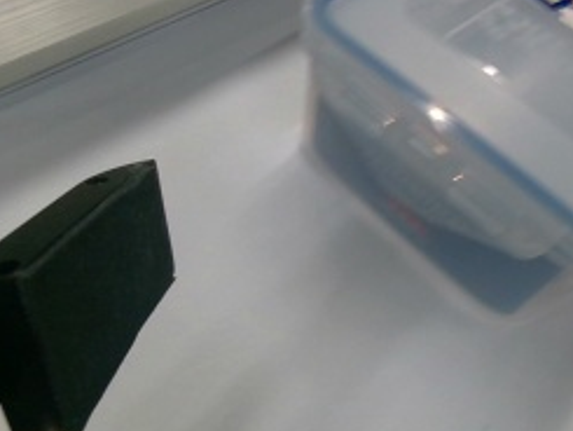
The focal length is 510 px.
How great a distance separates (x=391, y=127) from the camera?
0.149m

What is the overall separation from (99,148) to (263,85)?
7.2 centimetres

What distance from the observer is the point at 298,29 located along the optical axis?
0.246 metres

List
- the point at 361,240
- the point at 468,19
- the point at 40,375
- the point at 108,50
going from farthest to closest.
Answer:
the point at 108,50
the point at 361,240
the point at 468,19
the point at 40,375

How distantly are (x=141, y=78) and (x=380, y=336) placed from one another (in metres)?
0.144

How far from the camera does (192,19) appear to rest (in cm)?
24.3

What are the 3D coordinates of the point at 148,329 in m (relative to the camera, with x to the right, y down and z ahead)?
(-0.042, 0.035, 0.167)

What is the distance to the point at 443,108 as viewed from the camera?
13.4 cm

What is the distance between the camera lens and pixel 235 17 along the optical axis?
24.6 centimetres

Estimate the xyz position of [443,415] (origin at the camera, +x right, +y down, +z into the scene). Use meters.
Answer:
(0.050, 0.064, 0.157)

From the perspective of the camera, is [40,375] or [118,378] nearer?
[40,375]

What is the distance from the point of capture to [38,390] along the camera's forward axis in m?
0.073

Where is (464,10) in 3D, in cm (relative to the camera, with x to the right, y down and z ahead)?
(5.7, -6.6, 15.4)

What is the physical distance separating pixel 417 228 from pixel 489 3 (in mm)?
84

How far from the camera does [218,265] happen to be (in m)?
0.180

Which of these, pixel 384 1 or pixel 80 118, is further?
pixel 80 118

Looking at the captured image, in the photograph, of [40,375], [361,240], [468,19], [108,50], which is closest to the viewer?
[40,375]

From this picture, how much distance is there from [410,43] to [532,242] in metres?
0.068

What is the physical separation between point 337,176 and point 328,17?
0.225 ft

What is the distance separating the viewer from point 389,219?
0.193 meters

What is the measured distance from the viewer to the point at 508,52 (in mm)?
146

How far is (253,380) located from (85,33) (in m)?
0.150
